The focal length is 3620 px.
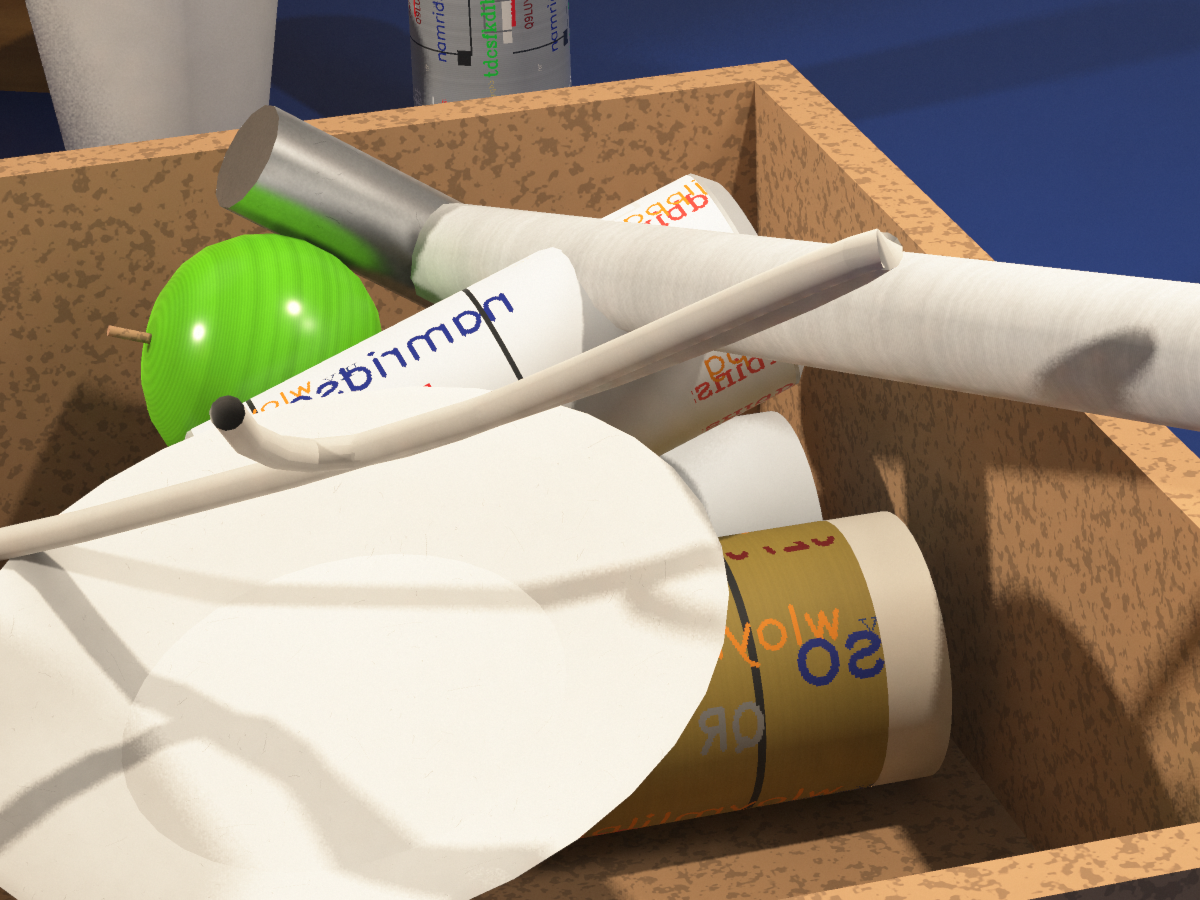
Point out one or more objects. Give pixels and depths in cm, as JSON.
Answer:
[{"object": "plate", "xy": [354, 666], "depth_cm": 73.9}]

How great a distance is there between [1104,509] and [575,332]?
12.2cm

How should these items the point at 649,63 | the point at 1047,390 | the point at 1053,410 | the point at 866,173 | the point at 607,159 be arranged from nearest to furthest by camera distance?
the point at 1047,390, the point at 1053,410, the point at 866,173, the point at 607,159, the point at 649,63

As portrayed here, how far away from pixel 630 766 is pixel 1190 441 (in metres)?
0.37

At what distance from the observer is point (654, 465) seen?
2.444 feet

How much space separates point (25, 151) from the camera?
1253mm

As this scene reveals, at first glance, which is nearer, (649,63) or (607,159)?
(607,159)

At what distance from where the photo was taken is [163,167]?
0.90m

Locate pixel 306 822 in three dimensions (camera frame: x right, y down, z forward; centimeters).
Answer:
(-5.7, 7.3, 70.6)

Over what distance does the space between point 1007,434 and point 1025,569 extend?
0.098ft

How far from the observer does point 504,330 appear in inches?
30.89

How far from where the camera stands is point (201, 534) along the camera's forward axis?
2.526 feet

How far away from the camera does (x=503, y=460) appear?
2.510ft

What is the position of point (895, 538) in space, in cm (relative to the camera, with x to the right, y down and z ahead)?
(6.7, 2.0, 81.8)

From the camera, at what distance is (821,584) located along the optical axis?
0.81 meters

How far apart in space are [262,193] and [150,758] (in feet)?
0.55

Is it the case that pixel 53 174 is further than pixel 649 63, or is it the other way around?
pixel 649 63

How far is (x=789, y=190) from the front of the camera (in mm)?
920
